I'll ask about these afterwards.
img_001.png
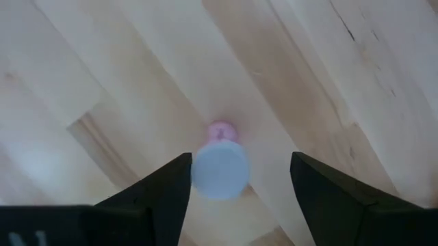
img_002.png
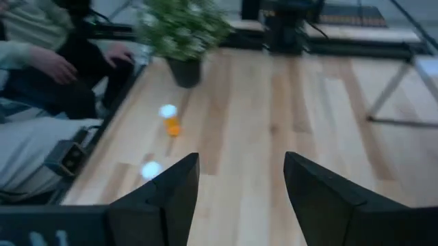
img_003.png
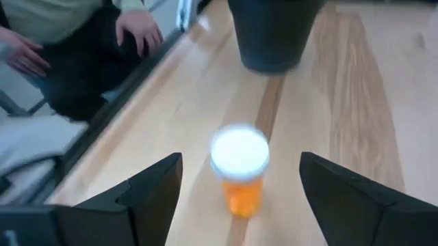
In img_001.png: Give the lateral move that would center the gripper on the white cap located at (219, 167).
Left 0.011 m.
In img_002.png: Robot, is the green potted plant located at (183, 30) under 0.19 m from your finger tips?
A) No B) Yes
A) No
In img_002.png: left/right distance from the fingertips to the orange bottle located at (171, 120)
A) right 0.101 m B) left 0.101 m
B) left 0.101 m
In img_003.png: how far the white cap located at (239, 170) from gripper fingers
0.013 m.
